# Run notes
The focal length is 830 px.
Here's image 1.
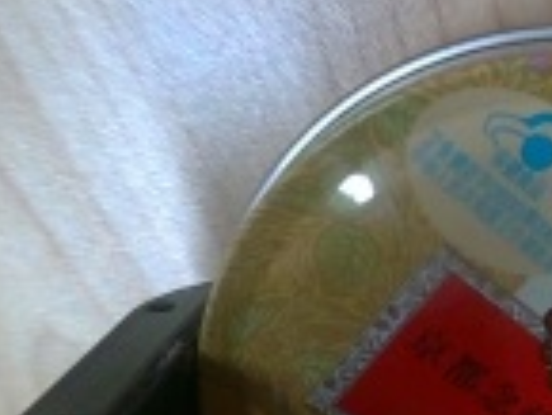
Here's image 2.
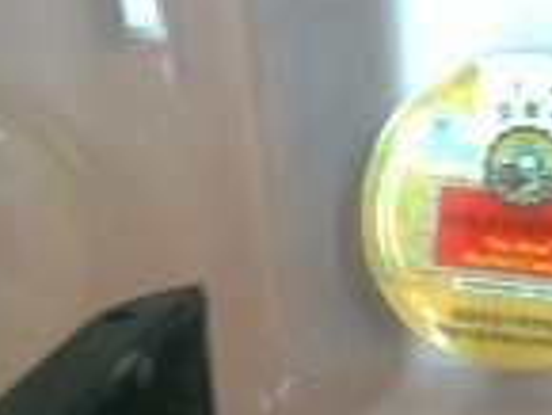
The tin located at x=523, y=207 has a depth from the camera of 18.1 centimetres.
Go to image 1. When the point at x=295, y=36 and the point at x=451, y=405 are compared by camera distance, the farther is the point at x=295, y=36.
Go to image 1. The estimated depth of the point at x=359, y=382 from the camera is 7.1 centimetres.
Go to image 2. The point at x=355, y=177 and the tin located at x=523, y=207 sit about 4.2 centimetres from each other.
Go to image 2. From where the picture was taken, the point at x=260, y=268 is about 21.4 centimetres away.
